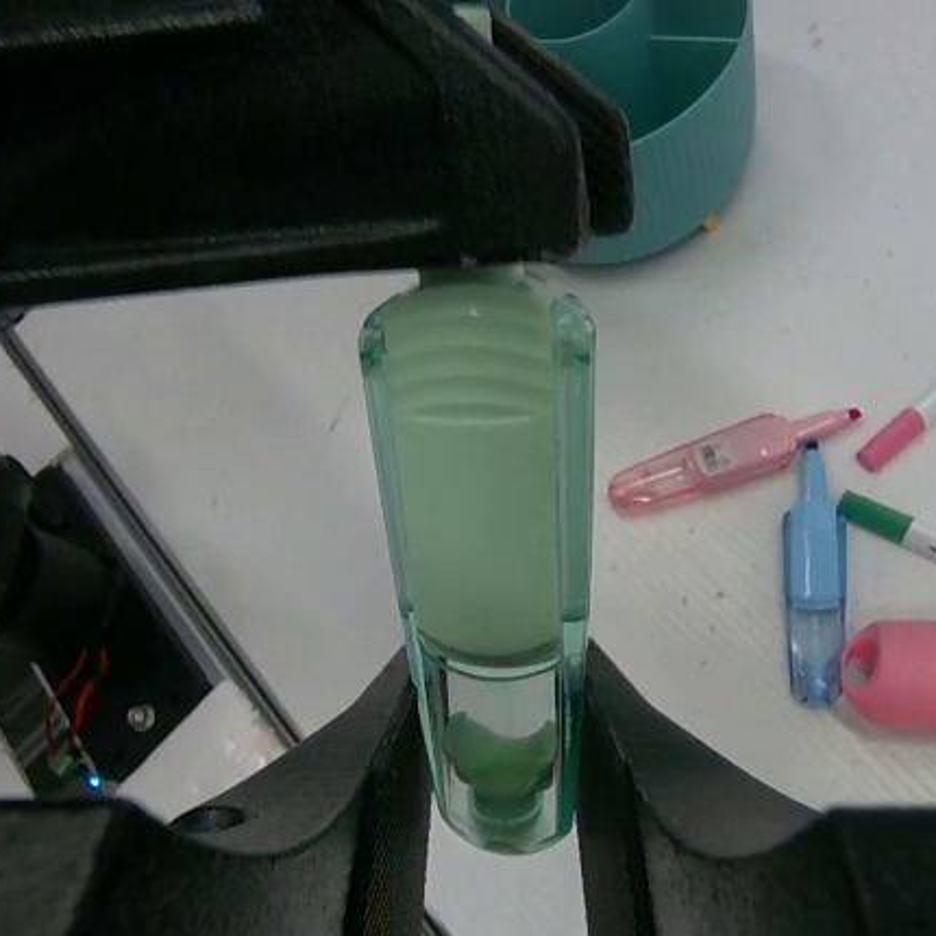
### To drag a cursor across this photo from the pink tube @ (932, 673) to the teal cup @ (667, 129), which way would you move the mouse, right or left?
left

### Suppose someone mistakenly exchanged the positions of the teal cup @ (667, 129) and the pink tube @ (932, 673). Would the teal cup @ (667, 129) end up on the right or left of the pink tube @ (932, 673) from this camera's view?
right

